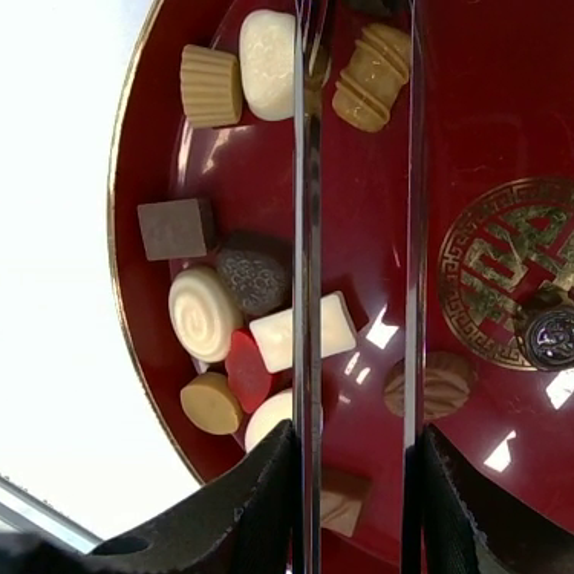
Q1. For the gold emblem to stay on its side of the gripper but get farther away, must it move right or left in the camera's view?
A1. right

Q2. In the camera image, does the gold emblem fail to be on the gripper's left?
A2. yes

